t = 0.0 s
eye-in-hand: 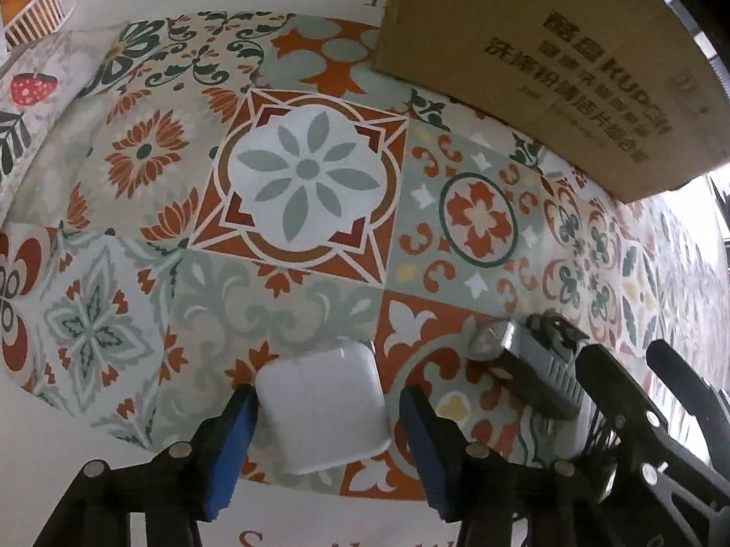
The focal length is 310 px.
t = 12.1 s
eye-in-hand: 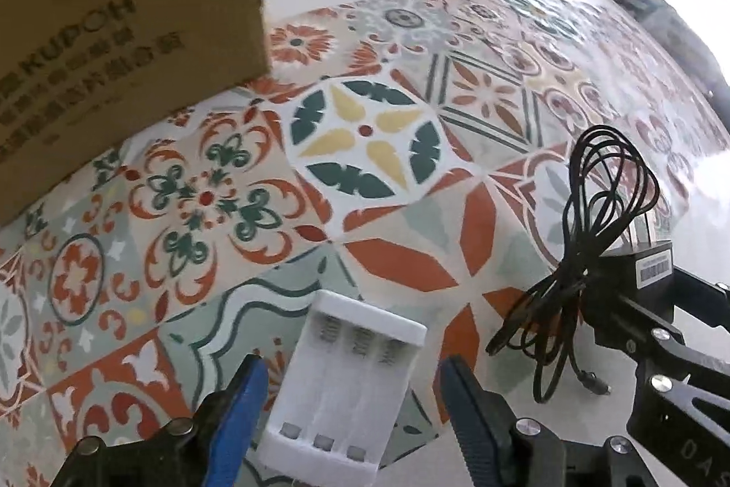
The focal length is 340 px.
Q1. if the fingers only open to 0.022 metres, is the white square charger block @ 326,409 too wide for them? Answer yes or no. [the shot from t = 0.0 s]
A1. Yes

